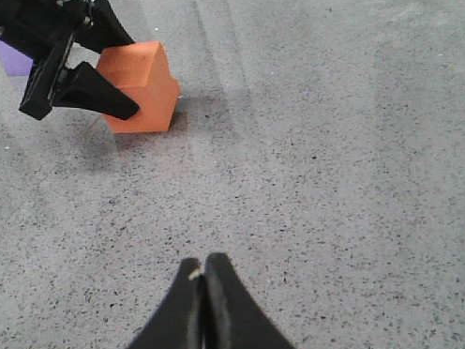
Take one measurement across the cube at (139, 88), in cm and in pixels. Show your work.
True size ~ 8.4 cm
Opposite edges: (133, 44), (146, 133)
Size in pixels = sqrt((146 - 133)**2 + (133 - 44)**2) = 90 px
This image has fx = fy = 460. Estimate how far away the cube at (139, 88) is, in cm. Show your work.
Depth = focal length * true size / size in pixels = 460 * 8.4 / 90 = 42.9 cm
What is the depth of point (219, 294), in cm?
9.2
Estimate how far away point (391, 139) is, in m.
0.36
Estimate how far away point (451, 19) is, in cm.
48.8
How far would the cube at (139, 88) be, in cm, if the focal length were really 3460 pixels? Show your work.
Depth = focal length * true size / size in pixels = 3460 * 8.4 / 90 = 322.9 cm
